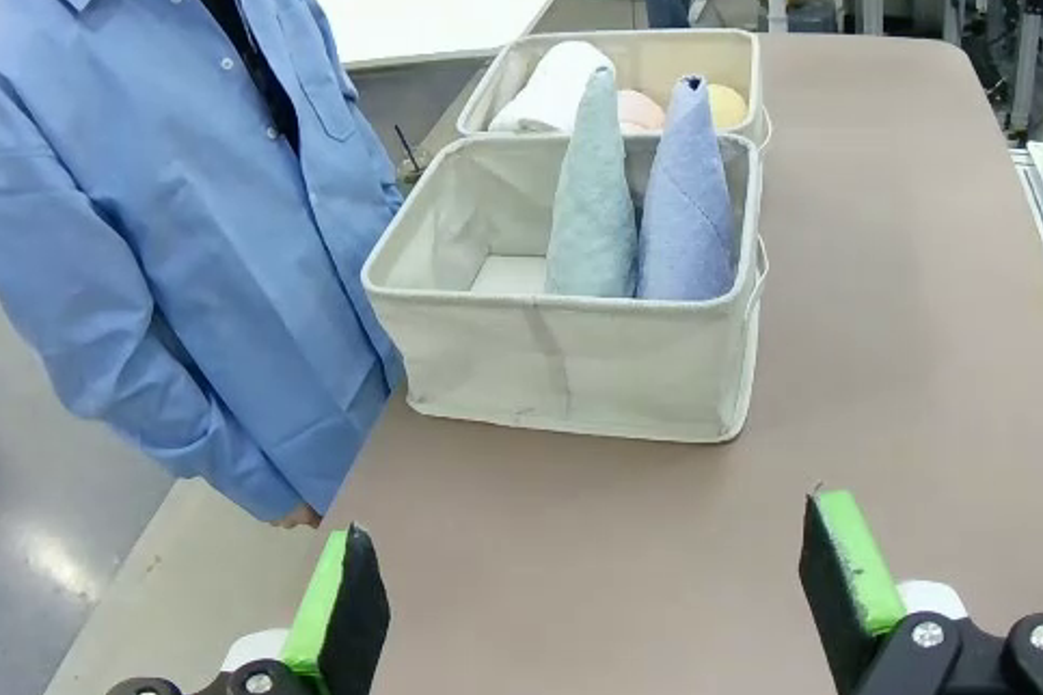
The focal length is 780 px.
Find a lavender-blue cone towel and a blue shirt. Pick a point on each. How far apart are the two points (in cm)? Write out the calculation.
Lavender-blue cone towel: pixel (685, 232), depth ≈ 57.6 cm
Blue shirt: pixel (175, 257), depth ≈ 52.0 cm
Difference across the image ≈ 36.9 cm
Depth difference = 57.6 − 52.0 = 5.6 cm
Total distance = √(difference across the image² + depth difference²) = √(36.9² + 5.6²) = 37.3 cm
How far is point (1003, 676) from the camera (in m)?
0.081
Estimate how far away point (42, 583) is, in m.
1.657
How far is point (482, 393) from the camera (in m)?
0.608
